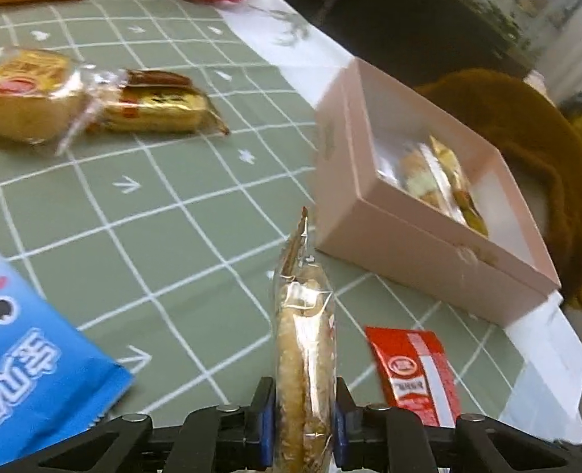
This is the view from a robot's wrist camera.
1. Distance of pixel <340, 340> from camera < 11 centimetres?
No
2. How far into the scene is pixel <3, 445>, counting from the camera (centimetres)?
Roughly 11.4 centimetres
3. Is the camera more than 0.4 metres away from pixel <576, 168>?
Yes
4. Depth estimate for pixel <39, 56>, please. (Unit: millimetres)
Roughly 218 millimetres
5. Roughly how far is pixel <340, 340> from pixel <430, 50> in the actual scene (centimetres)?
Roughly 203.1 centimetres
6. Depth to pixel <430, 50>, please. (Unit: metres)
Roughly 1.888 metres
